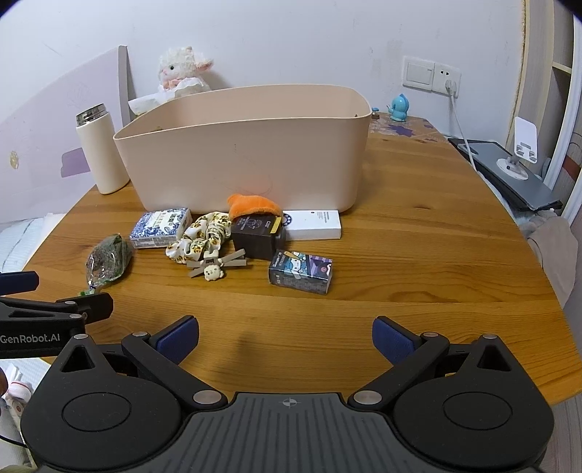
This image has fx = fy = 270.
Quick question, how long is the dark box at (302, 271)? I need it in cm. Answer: 4.8 cm
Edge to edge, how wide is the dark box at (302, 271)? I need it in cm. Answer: 2.8 cm
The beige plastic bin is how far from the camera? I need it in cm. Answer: 22.1 cm
